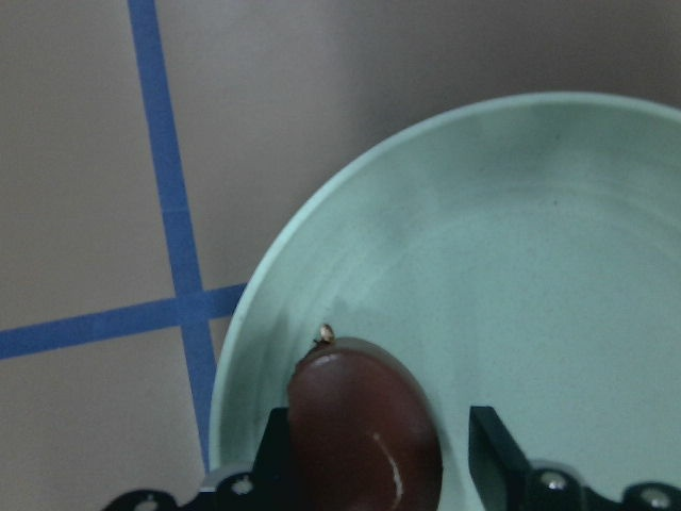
> What depth would a depth sensor at the camera report for pixel 493,457?
roughly 13.0 centimetres
> From this vantage point, how far off is the bun at pixel 362,437?
roughly 12.3 centimetres
> What's the z-distance of pixel 33,273 from the camera?
roughly 17.5 centimetres
